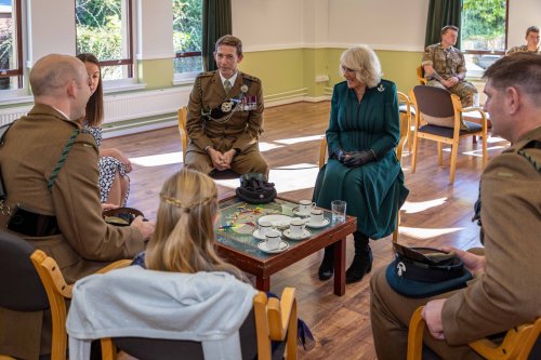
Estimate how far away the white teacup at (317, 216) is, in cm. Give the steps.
Endpoints: (316, 208), (316, 224)
True size ≈ 8.2 cm
Size in the image = 224 - 208 = 16 px
Focal length ≈ 640 px
Depth = focal length × true size / size in the image = 640 × 8.2 / 16 = 328.0 cm
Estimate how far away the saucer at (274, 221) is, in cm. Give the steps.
Endpoints: (258, 218), (289, 224)
True size ≈ 16.2 cm
Size in the image = √((289 - 258)² + (224 - 218)²) = 32 px
Depth = focal length × true size / size in the image = 640 × 16.2 / 32 = 324.0 cm
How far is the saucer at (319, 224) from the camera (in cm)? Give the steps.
Endpoints: (305, 223), (330, 223)
True size ≈ 12.2 cm
Size in the image = 330 - 305 = 25 px
Depth = focal length × true size / size in the image = 640 × 12.2 / 25 = 312.3 cm
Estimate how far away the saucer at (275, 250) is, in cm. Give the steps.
Endpoints: (257, 247), (288, 246)
True size ≈ 14.4 cm
Size in the image = √((288 - 257)² + (247 - 246)²) = 31 px
Depth = focal length × true size / size in the image = 640 × 14.4 / 31 = 297.3 cm
